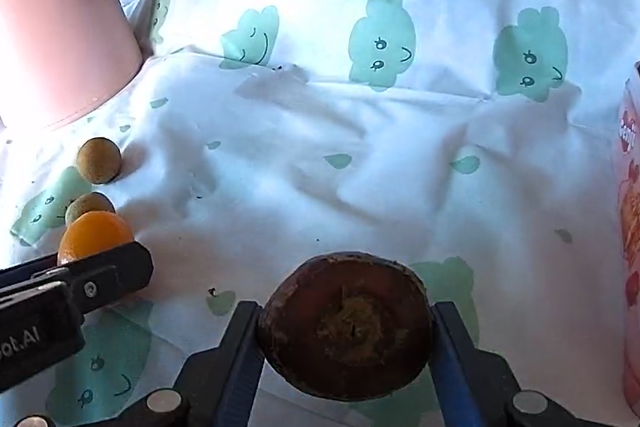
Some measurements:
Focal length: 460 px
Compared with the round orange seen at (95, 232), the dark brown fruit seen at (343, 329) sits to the right in the photo.
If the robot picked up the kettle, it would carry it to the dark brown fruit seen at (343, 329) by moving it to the right in the frame.
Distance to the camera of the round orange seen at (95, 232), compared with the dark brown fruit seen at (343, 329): farther.
